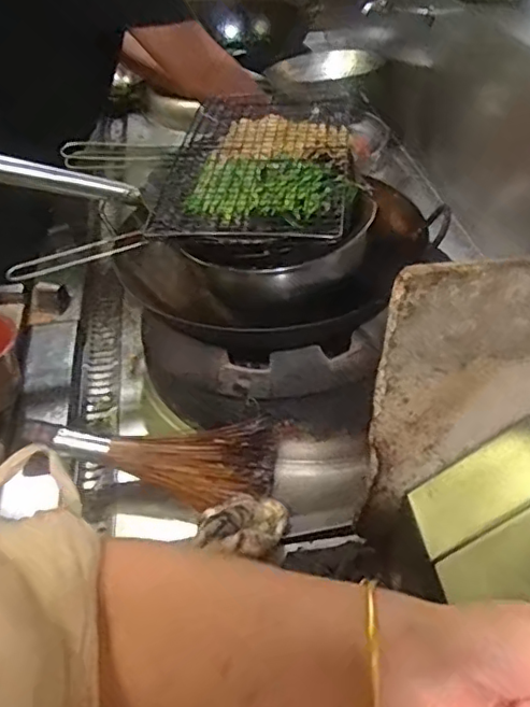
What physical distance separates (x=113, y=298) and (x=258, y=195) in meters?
0.345

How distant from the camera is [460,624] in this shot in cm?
34.6

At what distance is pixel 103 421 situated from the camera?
90.2 centimetres

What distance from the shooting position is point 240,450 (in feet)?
2.551

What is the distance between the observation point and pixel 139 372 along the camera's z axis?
95.8 centimetres

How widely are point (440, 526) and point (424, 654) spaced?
0.204 metres

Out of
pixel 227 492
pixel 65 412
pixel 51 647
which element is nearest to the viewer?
pixel 51 647

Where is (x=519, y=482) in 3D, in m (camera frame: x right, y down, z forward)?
(0.200, 0.101, 0.495)

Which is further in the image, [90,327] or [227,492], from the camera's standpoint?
[90,327]

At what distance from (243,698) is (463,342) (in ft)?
1.057

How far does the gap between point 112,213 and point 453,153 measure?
79.6 cm

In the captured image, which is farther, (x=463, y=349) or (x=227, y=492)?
(x=227, y=492)

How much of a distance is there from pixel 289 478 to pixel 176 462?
0.517ft

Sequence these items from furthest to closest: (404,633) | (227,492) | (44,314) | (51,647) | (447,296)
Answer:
1. (44,314)
2. (227,492)
3. (447,296)
4. (404,633)
5. (51,647)

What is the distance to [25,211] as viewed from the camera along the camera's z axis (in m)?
0.960

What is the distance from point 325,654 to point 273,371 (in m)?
0.507

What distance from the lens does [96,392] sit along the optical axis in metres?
0.941

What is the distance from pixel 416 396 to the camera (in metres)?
0.561

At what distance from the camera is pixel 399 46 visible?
1.681 metres

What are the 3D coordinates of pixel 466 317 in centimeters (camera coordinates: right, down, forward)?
(16.5, -2.9, 50.9)

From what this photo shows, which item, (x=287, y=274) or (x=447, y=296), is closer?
(x=447, y=296)

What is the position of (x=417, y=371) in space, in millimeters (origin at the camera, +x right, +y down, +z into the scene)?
(132, 15, 542)

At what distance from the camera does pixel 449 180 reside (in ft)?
4.799
